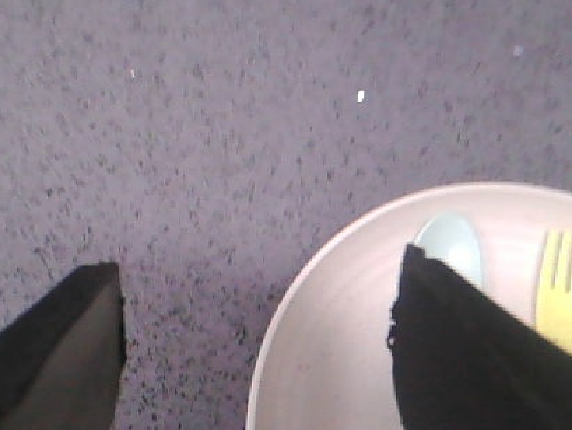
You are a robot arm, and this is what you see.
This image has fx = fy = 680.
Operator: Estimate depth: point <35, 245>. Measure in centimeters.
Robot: 29.9 cm
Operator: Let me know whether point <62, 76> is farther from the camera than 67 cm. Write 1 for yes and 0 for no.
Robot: 0
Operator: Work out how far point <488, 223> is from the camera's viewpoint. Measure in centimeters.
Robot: 29.7 cm
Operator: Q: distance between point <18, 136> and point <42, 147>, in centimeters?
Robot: 1.4 cm
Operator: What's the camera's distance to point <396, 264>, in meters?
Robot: 0.296 m
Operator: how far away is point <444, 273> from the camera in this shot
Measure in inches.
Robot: 4.4 in
